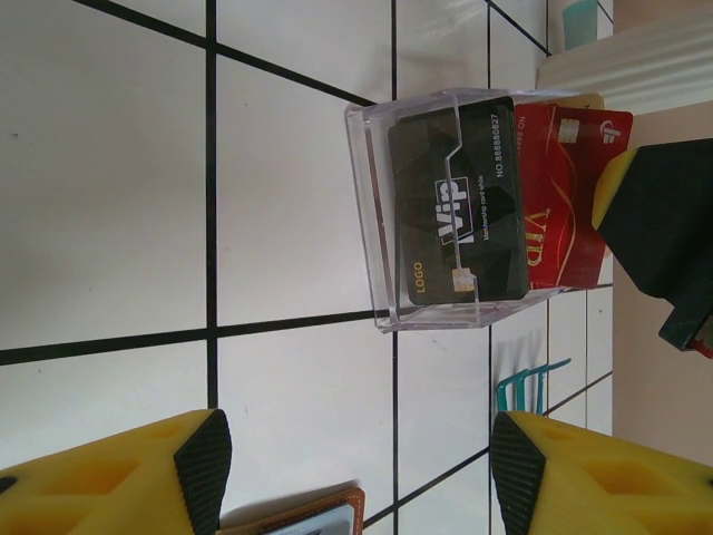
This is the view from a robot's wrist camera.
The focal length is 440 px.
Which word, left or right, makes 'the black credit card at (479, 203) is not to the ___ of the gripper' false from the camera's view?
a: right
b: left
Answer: a: right
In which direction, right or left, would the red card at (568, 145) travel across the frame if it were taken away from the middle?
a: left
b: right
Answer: b: right
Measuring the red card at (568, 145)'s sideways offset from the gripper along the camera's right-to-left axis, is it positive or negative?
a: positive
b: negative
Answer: b: negative
